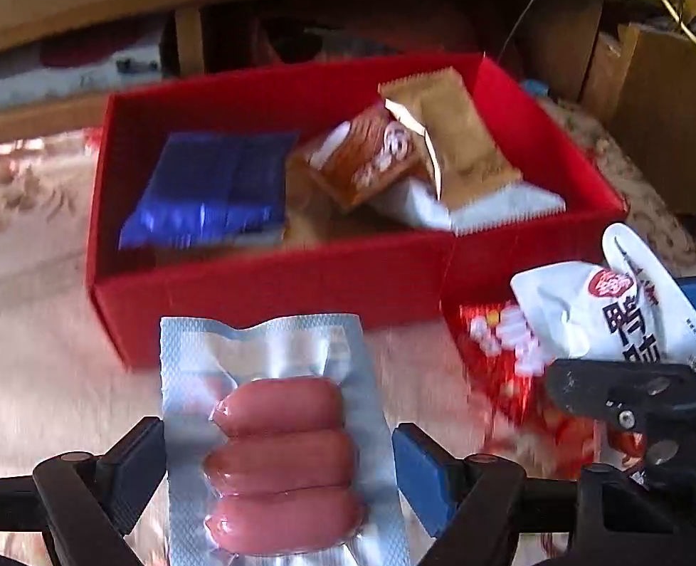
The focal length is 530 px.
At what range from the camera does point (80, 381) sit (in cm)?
25.4

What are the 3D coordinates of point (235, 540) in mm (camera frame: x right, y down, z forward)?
(-28, 67, 126)

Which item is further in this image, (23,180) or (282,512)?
(23,180)

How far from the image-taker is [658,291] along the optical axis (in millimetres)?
166

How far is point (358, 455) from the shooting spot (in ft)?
0.466

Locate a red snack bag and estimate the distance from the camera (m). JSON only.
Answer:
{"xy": [506, 343], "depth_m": 0.280}

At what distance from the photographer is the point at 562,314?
0.554ft

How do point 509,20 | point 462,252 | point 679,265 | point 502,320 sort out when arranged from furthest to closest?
point 509,20 → point 679,265 → point 502,320 → point 462,252

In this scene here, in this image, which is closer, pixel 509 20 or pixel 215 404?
pixel 215 404

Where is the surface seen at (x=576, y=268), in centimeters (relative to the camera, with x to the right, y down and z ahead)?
(8.1, -0.6, 17.5)

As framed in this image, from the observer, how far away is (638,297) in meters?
0.163

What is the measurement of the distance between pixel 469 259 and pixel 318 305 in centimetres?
7.8

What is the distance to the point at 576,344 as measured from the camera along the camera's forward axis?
16.4 centimetres

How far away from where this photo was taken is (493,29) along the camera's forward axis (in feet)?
1.957

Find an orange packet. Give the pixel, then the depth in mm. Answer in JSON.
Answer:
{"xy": [363, 158], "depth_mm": 309}

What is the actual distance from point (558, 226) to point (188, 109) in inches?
9.98

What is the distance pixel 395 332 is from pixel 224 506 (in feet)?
0.573

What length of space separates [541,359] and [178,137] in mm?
231

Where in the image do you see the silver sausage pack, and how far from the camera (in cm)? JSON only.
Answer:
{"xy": [280, 457], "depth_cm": 13.6}

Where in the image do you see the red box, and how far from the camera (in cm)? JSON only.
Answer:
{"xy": [285, 285], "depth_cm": 24.1}

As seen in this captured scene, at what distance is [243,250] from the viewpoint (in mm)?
246
